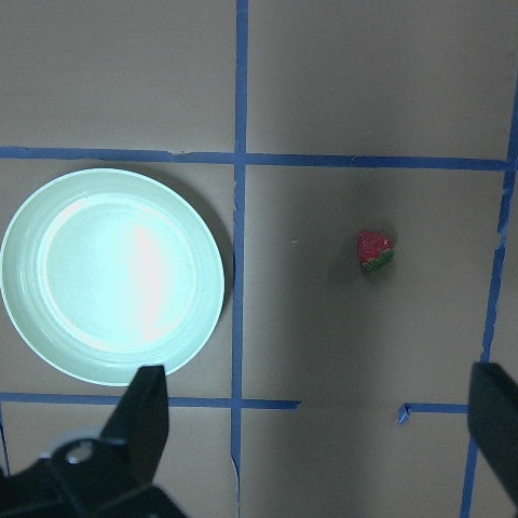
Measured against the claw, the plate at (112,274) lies left.
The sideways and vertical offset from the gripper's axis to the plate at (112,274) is 6.8 in to the left and 1.6 in down.
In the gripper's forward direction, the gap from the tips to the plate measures 11.7 in.
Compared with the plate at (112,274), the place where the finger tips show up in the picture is lower.
